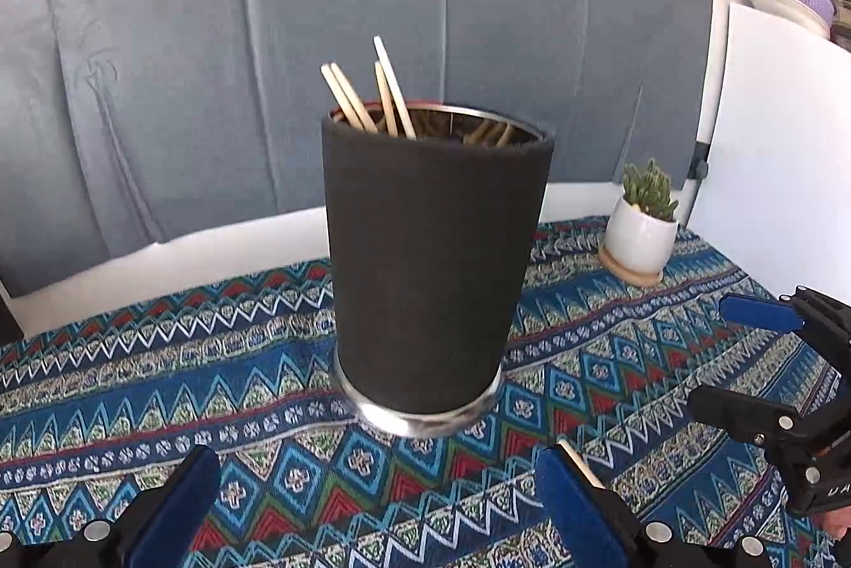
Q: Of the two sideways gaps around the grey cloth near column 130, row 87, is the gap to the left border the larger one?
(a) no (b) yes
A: (a) no
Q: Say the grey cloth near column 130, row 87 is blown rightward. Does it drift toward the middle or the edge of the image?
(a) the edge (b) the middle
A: (b) the middle
